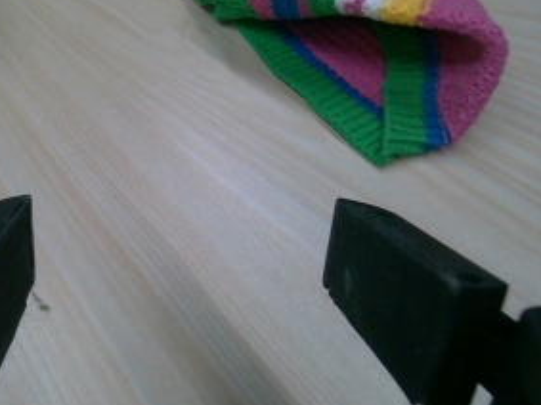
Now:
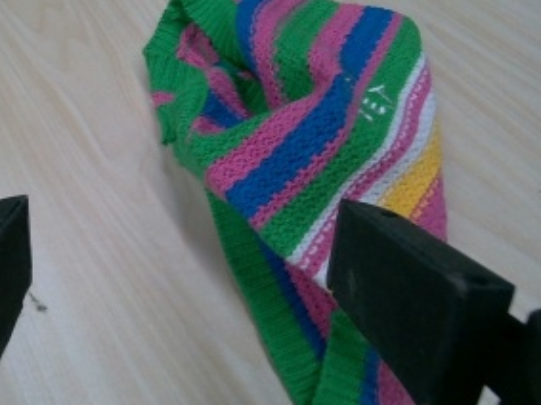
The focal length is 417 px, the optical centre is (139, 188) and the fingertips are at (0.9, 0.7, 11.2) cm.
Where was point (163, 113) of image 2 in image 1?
out of view
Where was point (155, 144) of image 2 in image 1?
[191, 17]
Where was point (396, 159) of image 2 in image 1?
out of view
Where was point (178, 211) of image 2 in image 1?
[222, 54]
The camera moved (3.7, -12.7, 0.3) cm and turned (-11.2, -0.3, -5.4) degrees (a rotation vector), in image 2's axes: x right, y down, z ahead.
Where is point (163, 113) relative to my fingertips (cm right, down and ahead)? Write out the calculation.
In image 1: out of view, so can't triangulate
Depth by eye ≈ 22.0 cm
Right of the camera = (x - centre x) * depth / focal length = (163 - 139) * 22.0 / 417 = 1.3 cm
Down from the camera = (y - centre y) * depth / focal length = (113 - 188) * 22.0 / 417 = -4.0 cm
From the fingertips = (right, down, depth) - fingertips = (1.3, -4.0, 22.0) - (0.9, 0.7, 11.2) = (0.4, -4.7, 10.8) cm
Would the fingertips close on that exact spot? no
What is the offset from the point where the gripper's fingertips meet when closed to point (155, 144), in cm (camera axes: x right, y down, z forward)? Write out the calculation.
In image 1: (191, 17)
Lens distortion: small
With the camera's turn undone = (191, 17) rotated by (11.2, 0.3, 5.4) degrees = (221, -81)
Shift in y = -81 - 144 = -225 px
Pixels from centre = -81 - 188 = -269 px
Depth = (focal length * move down - pixels from centre * move ahead) / shift = (417 * (-12.7) - (-269) * 0.3) / (-225) = (-5295.9 - (-80.7)) / (-225) = -5215.2 / (-225) = 23.2 cm
Right of the camera = (x - centre x) * depth / focal length = (155 - 139) * 23.2 / 417 = 0.9 cm
Down from the camera = (y - centre y) * depth / focal length = (144 - 188) * 23.2 / 417 = -2.4 cm
From the fingertips = (right, down, depth) - fingertips = (0.9, -2.4, 23.2) - (0.9, 0.7, 11.2) = (0.0, -3.1, 12.0) cm
Would the fingertips close on that exact spot? no
